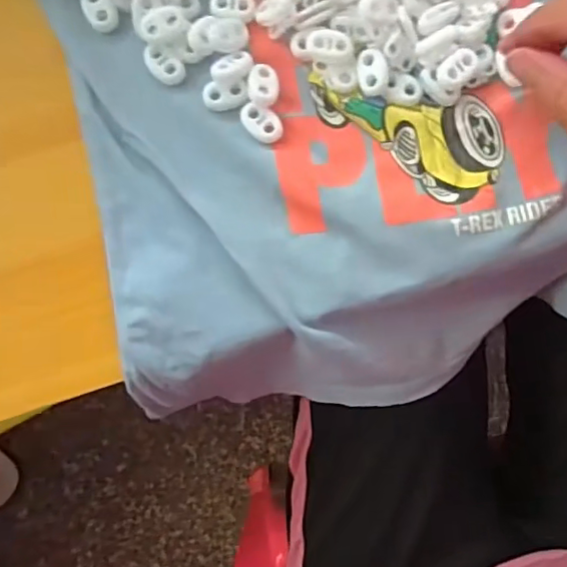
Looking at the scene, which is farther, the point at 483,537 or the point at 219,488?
the point at 219,488

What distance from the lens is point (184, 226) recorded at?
0.289 m

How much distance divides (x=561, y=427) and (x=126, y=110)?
32.7 cm

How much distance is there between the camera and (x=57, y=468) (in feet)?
2.746

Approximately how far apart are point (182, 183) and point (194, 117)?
35 millimetres

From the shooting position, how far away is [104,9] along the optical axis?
0.958ft

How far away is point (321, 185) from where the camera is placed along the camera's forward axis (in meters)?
0.284

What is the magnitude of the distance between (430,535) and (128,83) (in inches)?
11.97

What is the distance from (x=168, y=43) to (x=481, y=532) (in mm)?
333

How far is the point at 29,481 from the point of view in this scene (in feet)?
2.729

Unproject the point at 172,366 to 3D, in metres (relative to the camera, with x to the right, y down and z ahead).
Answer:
(-0.052, 0.040, 0.288)

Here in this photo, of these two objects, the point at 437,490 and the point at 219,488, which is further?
the point at 219,488

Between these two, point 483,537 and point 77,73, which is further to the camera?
point 483,537

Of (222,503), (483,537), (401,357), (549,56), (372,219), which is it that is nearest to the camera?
(549,56)

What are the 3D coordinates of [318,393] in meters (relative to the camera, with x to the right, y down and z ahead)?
(0.020, 0.061, 0.325)

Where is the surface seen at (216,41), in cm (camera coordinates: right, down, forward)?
(-3.1, -11.6, 28.1)

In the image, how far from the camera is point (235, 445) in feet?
2.688

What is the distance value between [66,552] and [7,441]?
176mm

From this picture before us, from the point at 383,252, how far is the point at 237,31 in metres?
0.129

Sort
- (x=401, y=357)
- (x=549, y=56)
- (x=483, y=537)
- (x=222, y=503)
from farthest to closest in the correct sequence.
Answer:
(x=222, y=503), (x=483, y=537), (x=401, y=357), (x=549, y=56)

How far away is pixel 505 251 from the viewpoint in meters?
0.281

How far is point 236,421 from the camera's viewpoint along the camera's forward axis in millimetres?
828

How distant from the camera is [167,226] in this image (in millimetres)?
290
